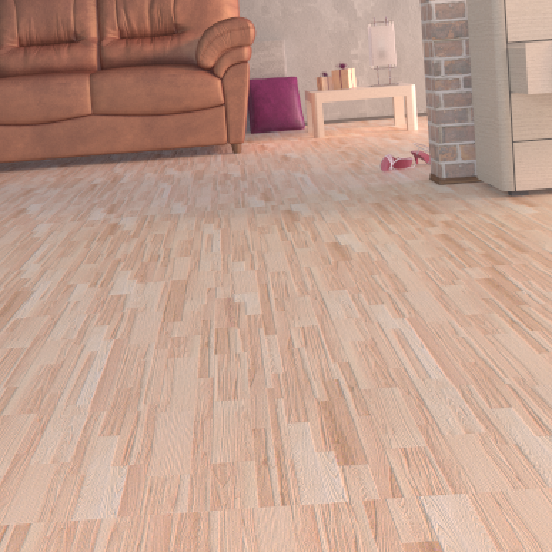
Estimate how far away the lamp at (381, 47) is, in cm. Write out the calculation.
Endpoints: (386, 19), (392, 83)
True size ≈ 34.9 cm
Apparent size = √((392 - 386)² + (83 - 19)²) = 64 px
Focal length ≈ 1260 px
Depth = focal length × true size / apparent size = 1260 × 34.9 / 64 = 687.1 cm
